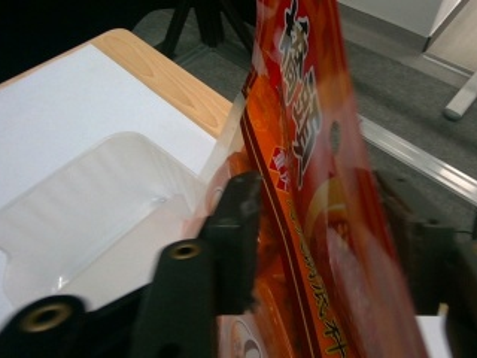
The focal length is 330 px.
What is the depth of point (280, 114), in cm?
13.0
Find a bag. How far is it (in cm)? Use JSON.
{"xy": [307, 163], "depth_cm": 9.5}
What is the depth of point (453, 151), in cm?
116.4
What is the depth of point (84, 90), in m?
0.420
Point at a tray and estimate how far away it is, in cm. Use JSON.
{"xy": [84, 208], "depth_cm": 27.5}
